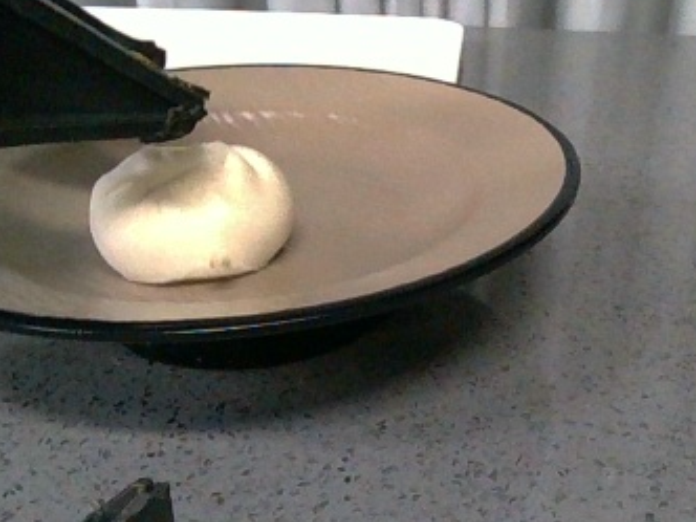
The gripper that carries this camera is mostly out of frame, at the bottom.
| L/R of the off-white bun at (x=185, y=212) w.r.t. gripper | left |
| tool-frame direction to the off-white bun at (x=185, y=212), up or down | down |
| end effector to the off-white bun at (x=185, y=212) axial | 14.1 cm |
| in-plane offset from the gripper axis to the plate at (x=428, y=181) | 0.8 cm to the left, 4.1 cm down |
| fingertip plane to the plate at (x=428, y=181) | 21.7 cm |
